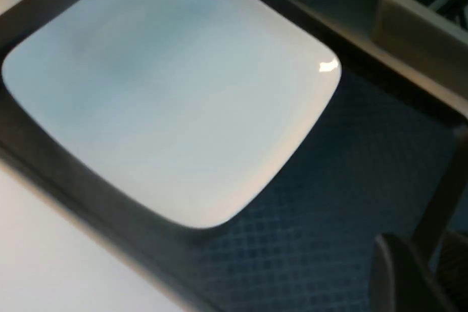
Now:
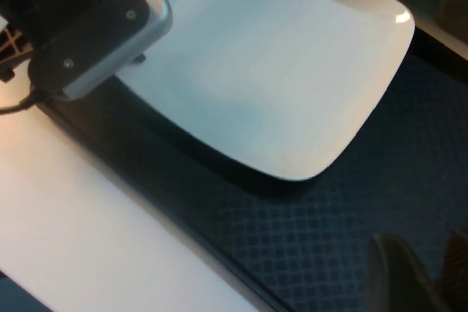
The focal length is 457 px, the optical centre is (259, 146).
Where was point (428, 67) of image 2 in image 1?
[364, 81]
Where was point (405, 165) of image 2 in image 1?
[347, 177]
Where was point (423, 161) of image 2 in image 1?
[364, 172]
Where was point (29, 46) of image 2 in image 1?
moved
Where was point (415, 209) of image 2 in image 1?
[358, 220]
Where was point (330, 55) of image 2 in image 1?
[271, 70]
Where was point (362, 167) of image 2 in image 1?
[305, 180]
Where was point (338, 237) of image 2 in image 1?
[283, 252]
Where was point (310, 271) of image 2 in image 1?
[255, 287]
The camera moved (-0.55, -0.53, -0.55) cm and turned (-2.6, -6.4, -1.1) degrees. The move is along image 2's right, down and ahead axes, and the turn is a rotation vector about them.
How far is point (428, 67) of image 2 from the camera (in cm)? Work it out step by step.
Same point in image 1: (364, 81)
Lens distortion: small
Corrected for the turn = (364, 81) rotated by (2.6, 6.4, 1.1) degrees = (422, 60)
Shift in y = 60 − 67 = -7 px, too small to triangulate
Depth ≈ 44.6 cm
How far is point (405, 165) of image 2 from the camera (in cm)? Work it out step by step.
Same point in image 1: (347, 177)
Lens distortion: small
Corrected for the turn = (347, 177) rotated by (2.6, 6.4, 1.1) degrees = (401, 159)
Shift in y = 159 − 165 = -6 px, too small to triangulate
Depth ≈ 40.4 cm
